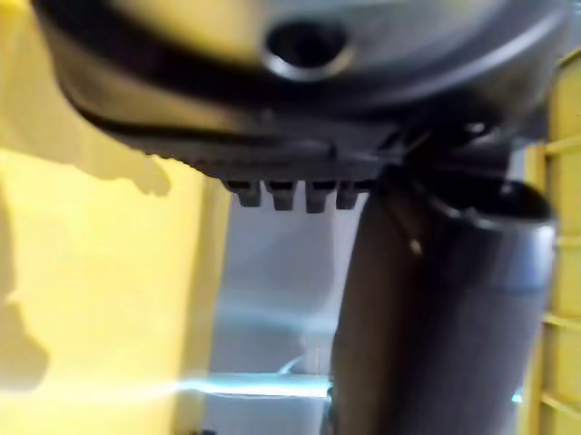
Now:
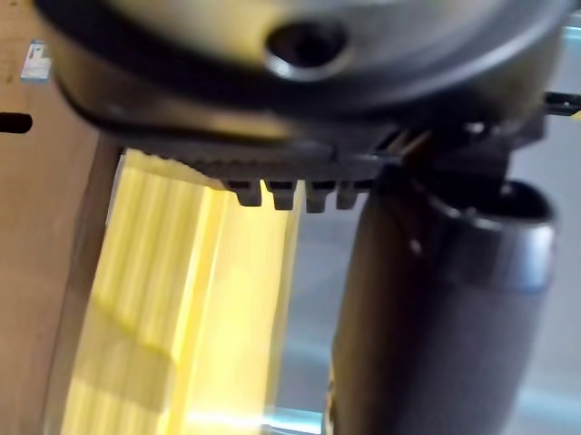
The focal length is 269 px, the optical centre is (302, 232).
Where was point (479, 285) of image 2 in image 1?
on the gripper
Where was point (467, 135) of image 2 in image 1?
on the gripper
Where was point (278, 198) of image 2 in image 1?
on the gripper
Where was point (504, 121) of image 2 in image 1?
on the gripper
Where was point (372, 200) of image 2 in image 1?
on the gripper
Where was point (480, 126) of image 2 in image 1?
on the gripper
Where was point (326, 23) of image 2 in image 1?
on the gripper
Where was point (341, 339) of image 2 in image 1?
on the gripper
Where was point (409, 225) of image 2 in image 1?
on the gripper
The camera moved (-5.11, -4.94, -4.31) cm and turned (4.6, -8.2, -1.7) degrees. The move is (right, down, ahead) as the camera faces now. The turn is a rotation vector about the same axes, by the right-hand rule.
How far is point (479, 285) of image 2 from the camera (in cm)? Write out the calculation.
Match in image 1: it moves with the camera, so can't triangulate
Estimated depth: about 4.1 cm
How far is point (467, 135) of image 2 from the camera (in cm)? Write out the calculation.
Match in image 1: it moves with the camera, so can't triangulate
Estimated depth: about 4.8 cm
